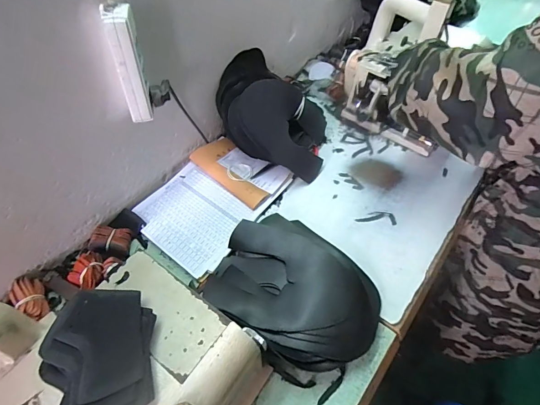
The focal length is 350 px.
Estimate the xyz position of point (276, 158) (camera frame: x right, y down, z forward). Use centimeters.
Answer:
(1.3, -9.6, 75.1)

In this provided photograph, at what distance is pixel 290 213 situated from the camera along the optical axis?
717 millimetres

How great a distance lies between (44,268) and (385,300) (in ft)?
1.964

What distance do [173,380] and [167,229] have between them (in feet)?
1.072

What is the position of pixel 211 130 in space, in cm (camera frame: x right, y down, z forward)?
(-13.9, -16.9, 80.7)

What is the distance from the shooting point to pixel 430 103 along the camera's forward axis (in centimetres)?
54.7

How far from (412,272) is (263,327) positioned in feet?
0.969

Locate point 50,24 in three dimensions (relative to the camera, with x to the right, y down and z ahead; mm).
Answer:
(-299, -242, 448)

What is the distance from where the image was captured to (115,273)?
48.3 cm

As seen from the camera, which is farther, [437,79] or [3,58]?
[437,79]

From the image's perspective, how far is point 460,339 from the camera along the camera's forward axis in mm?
805

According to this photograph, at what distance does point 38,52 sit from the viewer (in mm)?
435

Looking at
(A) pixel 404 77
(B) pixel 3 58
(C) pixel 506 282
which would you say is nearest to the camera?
(B) pixel 3 58

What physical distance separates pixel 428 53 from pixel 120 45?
1.614 ft

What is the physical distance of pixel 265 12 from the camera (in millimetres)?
748

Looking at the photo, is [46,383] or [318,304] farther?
[318,304]

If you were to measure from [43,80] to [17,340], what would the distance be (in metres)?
0.332

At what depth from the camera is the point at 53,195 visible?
0.541m

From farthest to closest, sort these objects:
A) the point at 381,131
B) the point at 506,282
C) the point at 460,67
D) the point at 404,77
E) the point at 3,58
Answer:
the point at 381,131, the point at 506,282, the point at 404,77, the point at 460,67, the point at 3,58

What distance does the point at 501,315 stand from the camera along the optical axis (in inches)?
28.74

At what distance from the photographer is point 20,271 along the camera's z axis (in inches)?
22.40

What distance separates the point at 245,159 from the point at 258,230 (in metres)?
0.199

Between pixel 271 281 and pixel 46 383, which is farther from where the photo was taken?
pixel 271 281
